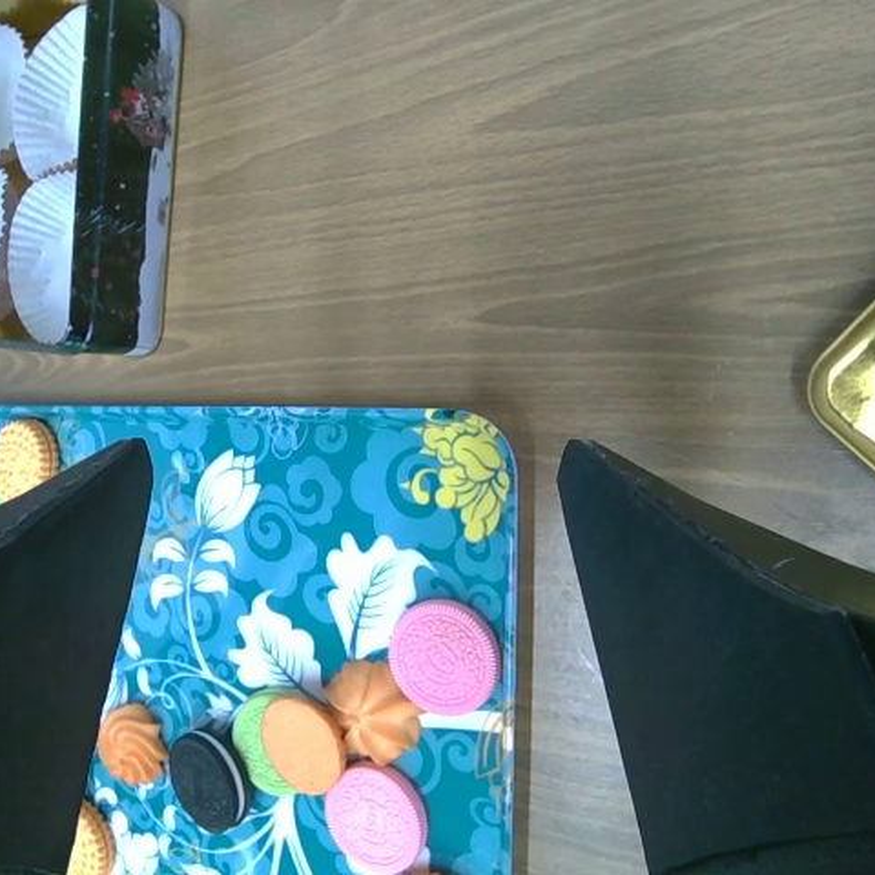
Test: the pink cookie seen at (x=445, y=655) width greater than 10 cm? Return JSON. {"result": false}
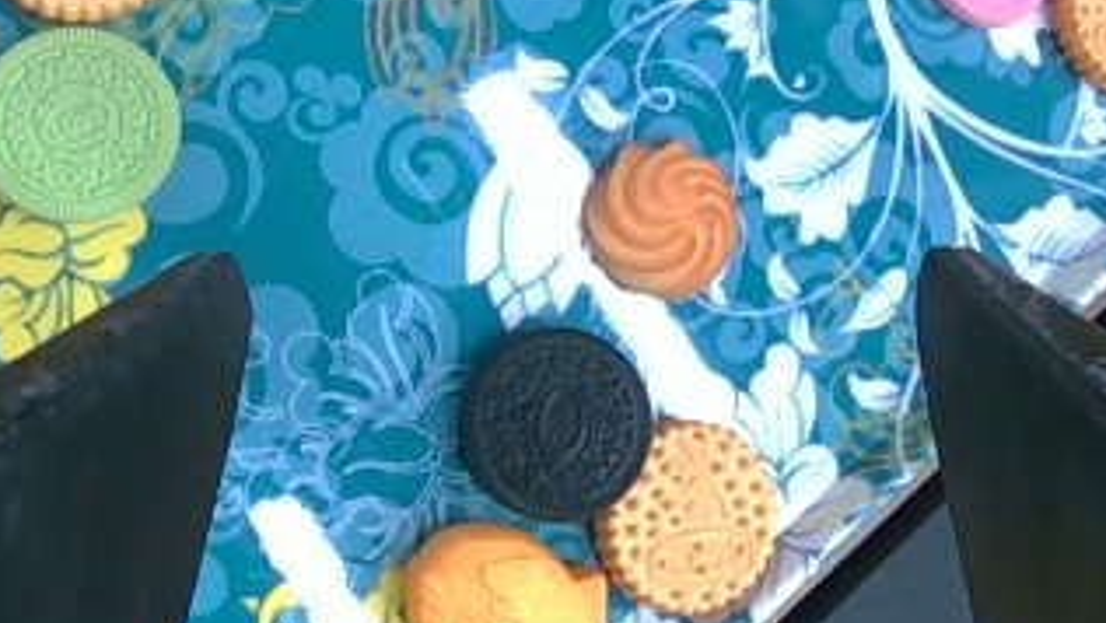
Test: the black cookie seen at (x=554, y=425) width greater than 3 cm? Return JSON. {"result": true}
